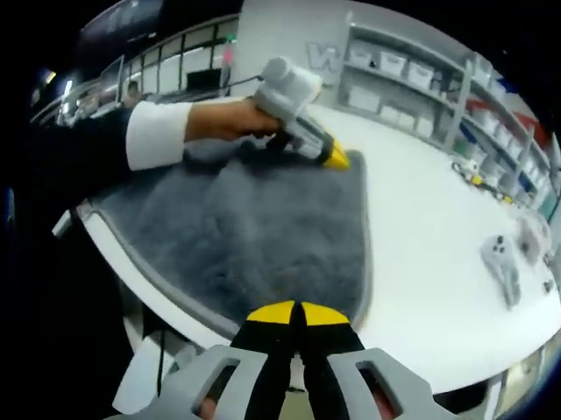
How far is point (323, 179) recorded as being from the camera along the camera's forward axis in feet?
0.795

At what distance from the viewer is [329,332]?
7.1cm

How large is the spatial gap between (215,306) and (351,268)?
106mm

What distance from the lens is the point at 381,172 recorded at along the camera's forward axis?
1.045ft

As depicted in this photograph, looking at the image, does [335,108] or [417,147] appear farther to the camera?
[335,108]

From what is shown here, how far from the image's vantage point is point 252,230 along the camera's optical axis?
159mm

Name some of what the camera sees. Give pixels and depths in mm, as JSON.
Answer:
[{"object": "towel", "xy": [254, 227], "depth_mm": 161}]

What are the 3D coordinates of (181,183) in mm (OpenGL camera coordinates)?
(-139, 43, -202)

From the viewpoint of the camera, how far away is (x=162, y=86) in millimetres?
2851

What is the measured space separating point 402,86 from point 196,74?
350.7 cm

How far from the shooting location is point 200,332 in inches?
3.69

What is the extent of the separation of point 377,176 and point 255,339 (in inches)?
12.40

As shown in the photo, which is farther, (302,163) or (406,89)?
(406,89)

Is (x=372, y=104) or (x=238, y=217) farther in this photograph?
(x=372, y=104)

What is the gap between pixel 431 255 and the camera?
170 mm

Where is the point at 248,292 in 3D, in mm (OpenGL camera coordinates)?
(-30, -52, -120)

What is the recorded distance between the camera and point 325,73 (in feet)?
6.647

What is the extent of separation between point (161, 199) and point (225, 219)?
3.63 inches
